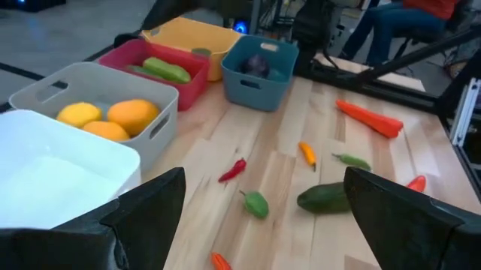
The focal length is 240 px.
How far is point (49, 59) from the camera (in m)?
2.084
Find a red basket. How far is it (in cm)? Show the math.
Pixel: (137, 49)
Endpoints: (124, 43), (204, 90)
Size in the image = √((204 − 124)² + (90 − 43)²) = 93 px
Actual size ≈ 19.3 cm
Depth = focal length × actual size ÷ size in the image = 240 × 19.3 ÷ 93 = 49.8 cm
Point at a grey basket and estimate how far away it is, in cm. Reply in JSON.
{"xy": [101, 85], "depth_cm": 43.1}
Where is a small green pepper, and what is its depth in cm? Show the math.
Pixel: (256, 205)
Endpoints: (252, 192), (260, 217)
Size in the image = √((260 − 252)² + (217 − 192)²) = 26 px
Actual size ≈ 3.5 cm
Depth = focal length × actual size ÷ size in the image = 240 × 3.5 ÷ 26 = 32.3 cm
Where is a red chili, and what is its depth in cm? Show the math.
Pixel: (237, 169)
Endpoints: (224, 181), (244, 160)
Size in the image = √((244 − 224)² + (181 − 160)²) = 29 px
Actual size ≈ 4.6 cm
Depth = focal length × actual size ÷ size in the image = 240 × 4.6 ÷ 29 = 38.1 cm
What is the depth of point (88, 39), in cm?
243.1
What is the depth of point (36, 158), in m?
0.348
